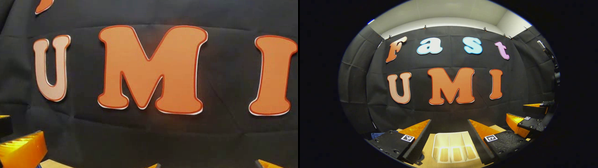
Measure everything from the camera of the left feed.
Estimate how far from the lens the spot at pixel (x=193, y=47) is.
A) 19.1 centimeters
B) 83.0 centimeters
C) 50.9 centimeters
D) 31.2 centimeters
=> C
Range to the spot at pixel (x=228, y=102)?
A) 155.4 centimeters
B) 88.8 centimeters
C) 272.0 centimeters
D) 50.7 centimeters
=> D
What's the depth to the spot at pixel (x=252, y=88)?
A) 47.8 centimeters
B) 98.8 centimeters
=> A
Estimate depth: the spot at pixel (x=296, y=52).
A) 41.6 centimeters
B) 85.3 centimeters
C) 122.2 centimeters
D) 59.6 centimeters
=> A
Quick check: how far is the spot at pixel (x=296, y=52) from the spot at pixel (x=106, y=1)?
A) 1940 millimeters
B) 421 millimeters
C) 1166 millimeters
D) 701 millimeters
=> D
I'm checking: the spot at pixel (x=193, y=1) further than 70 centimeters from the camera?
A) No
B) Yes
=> A
